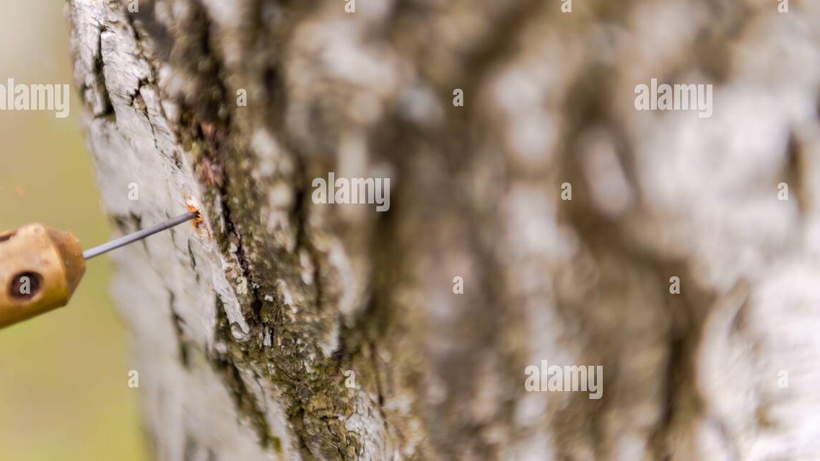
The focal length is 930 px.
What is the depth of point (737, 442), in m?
0.318
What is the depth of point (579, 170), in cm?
28.5
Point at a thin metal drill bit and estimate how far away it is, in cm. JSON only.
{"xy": [138, 235], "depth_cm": 34.7}
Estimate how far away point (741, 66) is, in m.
0.284
